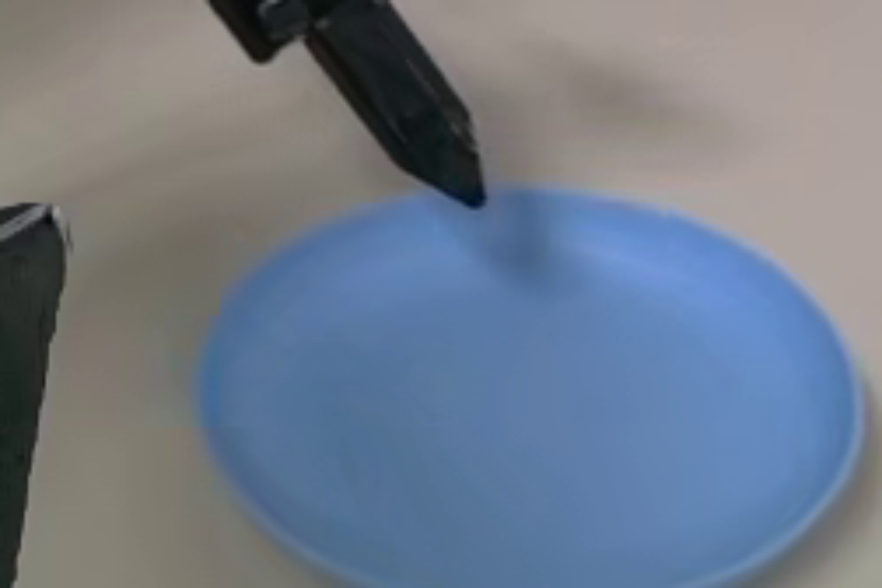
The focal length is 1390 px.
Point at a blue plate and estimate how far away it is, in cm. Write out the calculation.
Pixel: (540, 411)
Edge pixels: (204, 414), (862, 414)
Size in the image = 862 - 204 = 658 px
True size ≈ 17.9 cm
Distance from the camera = focal length · true size / size in the image = 1390 · 17.9 / 658 = 37.8 cm
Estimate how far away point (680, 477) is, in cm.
36.7
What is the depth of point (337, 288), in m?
0.43
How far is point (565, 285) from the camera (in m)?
0.45
